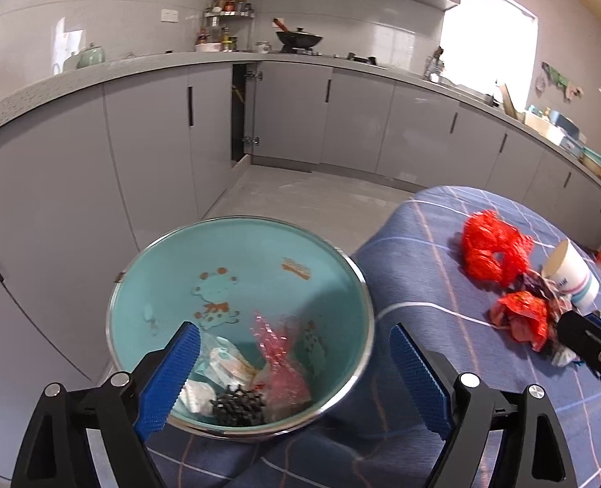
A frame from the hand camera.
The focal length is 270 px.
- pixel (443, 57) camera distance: 1511 millimeters
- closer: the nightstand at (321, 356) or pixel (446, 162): no nightstand in this image
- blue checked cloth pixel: (423, 282)
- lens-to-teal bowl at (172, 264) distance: 264 millimeters
